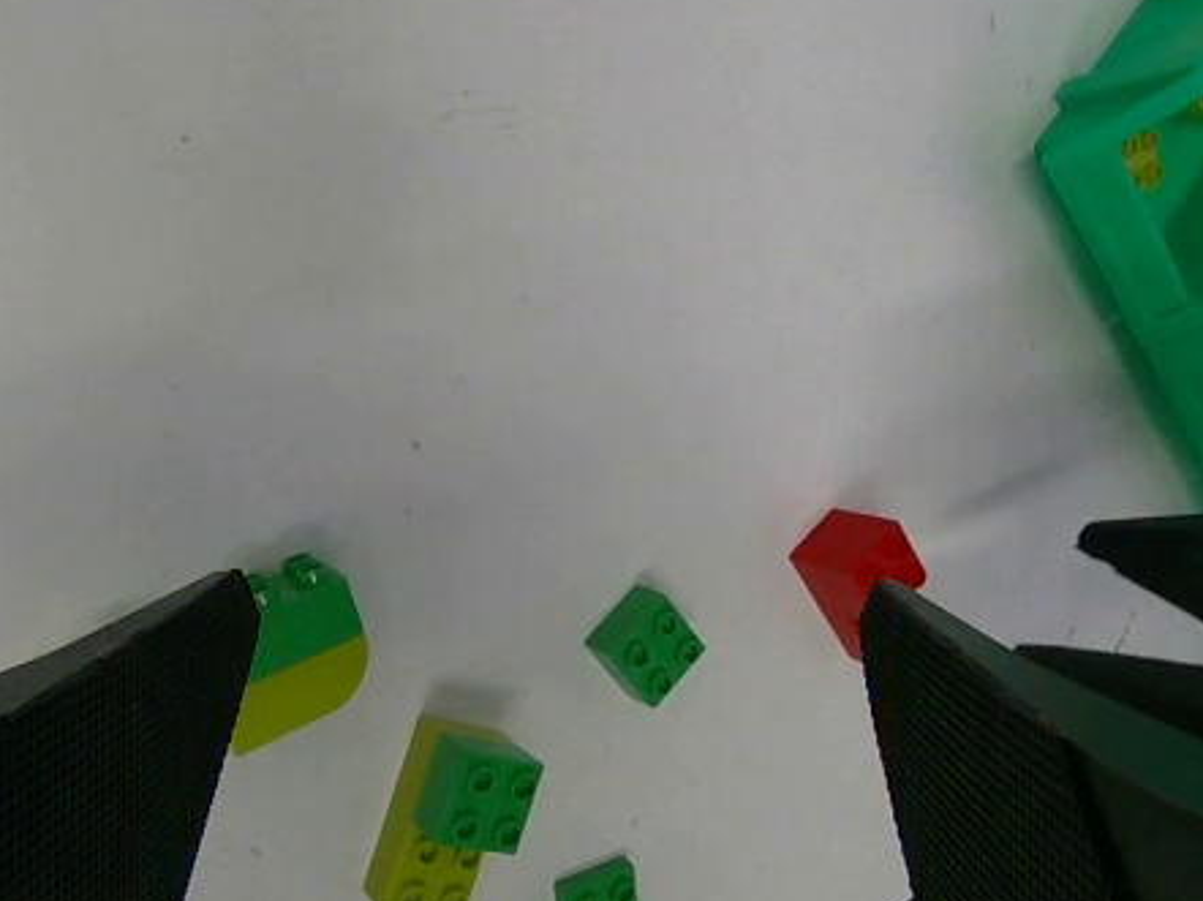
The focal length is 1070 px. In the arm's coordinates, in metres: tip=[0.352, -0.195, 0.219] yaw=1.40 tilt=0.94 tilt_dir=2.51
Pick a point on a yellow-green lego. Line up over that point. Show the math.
Yellow-green lego: pixel (420, 880)
Going straight down, the gripper lands at: (230, 480)
Offset right in the picture ~ 0.057 m
Offset up in the picture ~ -0.135 m
Picture right, in the arm's axes = (cos(yaw), sin(yaw)) = (cos(1.40), sin(1.40)) = (0.170, 0.985)
Picture up, in the arm's axes = (-sin(yaw), cos(yaw)) = (-0.985, 0.170)
Move = offset right * picture right + offset up * picture up = 0.057 * (0.170, 0.985) + (-0.135) * (-0.985, 0.170) = (0.143, 0.033) m
New position = tip + move = (0.352, -0.195) + (0.143, 0.033) = (0.495, -0.162) m
Distance to move = sqrt(0.143**2 + 0.033**2) = 0.147 m
Already lined up (within 0.02 m)? 0.147 >= 0.02, so no
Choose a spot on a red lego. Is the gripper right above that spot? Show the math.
Red lego: pixel (850, 553)
Going straight down, the gripper lands at: (230, 480)
Offset right in the picture ~ 0.235 m
Offset up in the picture ~ -0.035 m
Picture right, in the arm's axes = (cos(yaw), sin(yaw)) = (cos(1.40), sin(1.40)) = (0.170, 0.985)
Picture up, in the arm's axes = (-sin(yaw), cos(yaw)) = (-0.985, 0.170)
Move = offset right * picture right + offset up * picture up = 0.235 * (0.170, 0.985) + (-0.035) * (-0.985, 0.170) = (0.074, 0.226) m
New position = tip + move = (0.352, -0.195) + (0.074, 0.226) = (0.426, 0.031) m
Distance to move = sqrt(0.074**2 + 0.226**2) = 0.238 m
Lined up (within 0.02 m)? 0.238 >= 0.02, so no
